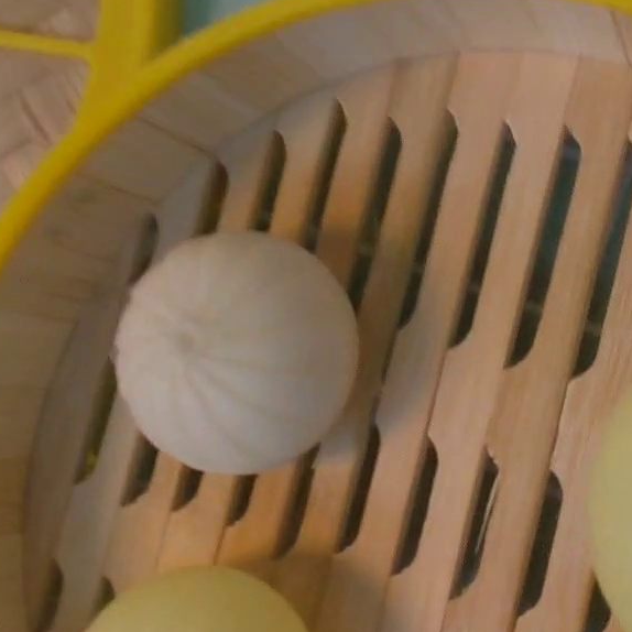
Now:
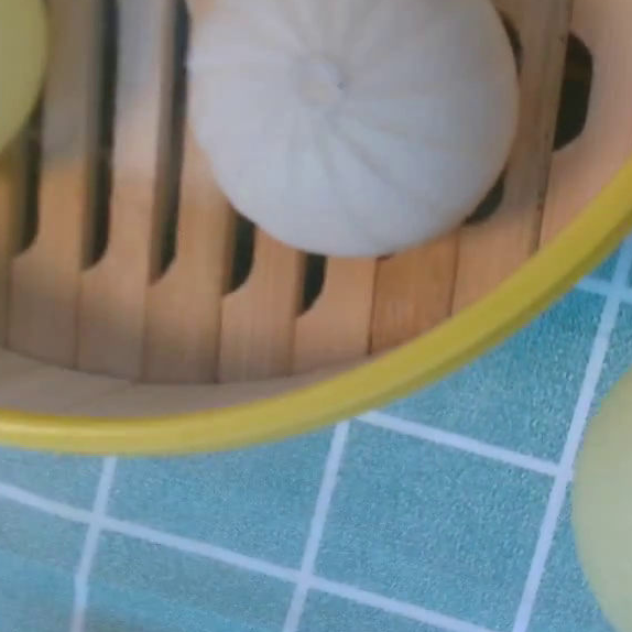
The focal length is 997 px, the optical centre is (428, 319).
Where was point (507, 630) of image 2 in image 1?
out of view
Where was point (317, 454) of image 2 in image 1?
out of view
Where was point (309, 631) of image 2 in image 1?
out of view
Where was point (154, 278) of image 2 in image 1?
out of view
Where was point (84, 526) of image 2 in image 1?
out of view
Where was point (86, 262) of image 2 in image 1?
out of view
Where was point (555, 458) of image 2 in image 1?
out of view
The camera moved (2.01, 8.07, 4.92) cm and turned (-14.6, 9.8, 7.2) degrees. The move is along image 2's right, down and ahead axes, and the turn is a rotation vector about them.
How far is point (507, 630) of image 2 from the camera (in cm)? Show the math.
Same point in image 1: out of view, so can't triangulate
Depth by eye: about 22.1 cm
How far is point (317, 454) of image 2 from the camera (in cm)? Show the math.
Same point in image 1: out of view, so can't triangulate
Depth by eye: about 22.3 cm
